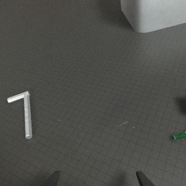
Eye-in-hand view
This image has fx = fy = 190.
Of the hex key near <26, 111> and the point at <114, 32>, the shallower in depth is the hex key near <26, 111>.
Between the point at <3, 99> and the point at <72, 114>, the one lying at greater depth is the point at <3, 99>.
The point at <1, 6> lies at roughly fifty-nine centimetres from the camera.
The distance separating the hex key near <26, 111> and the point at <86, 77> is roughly ten centimetres.
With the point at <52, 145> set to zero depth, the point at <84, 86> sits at six centimetres.
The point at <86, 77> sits twenty-nine centimetres from the camera.
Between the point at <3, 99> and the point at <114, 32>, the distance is twenty-three centimetres.
